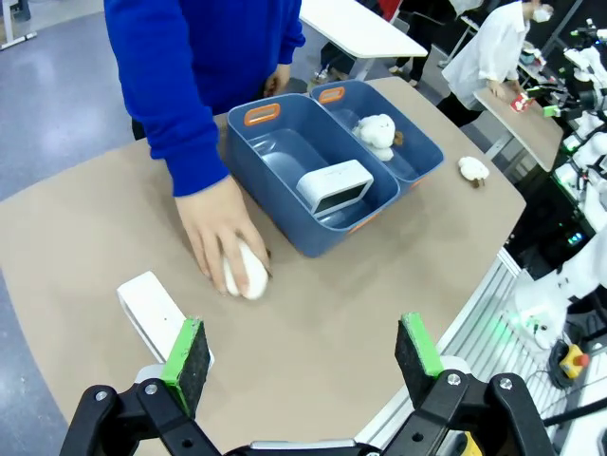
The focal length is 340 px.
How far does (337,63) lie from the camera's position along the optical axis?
246.9cm

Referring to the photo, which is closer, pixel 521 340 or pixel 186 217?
pixel 186 217

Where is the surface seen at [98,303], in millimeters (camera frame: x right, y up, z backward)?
(-272, -93, -395)

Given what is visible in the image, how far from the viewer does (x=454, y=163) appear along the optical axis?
868 mm

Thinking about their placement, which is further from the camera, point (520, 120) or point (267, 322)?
point (520, 120)

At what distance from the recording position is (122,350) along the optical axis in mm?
377

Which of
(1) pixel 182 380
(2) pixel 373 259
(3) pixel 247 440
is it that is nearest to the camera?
(1) pixel 182 380

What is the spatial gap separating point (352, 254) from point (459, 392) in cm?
49.5

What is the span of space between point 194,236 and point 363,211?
323mm

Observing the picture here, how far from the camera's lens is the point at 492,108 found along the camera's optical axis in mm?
1616

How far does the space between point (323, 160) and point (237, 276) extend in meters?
0.33

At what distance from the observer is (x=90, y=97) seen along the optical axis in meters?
1.71

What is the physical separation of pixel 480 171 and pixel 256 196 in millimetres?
627

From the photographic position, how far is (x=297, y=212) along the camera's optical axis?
490mm

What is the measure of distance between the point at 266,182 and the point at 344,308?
22.6 cm

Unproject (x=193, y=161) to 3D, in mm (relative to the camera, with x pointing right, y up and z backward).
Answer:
(-140, 91, -420)

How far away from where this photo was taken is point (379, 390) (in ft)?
1.51

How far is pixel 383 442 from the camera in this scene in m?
0.56

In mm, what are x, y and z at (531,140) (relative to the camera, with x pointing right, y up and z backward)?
(1303, 530, -1612)

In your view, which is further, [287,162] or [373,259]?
[287,162]

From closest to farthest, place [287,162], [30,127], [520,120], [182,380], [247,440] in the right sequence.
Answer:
1. [182,380]
2. [247,440]
3. [287,162]
4. [30,127]
5. [520,120]

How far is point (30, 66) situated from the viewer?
1.69m

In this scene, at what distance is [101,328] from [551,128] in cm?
271.2
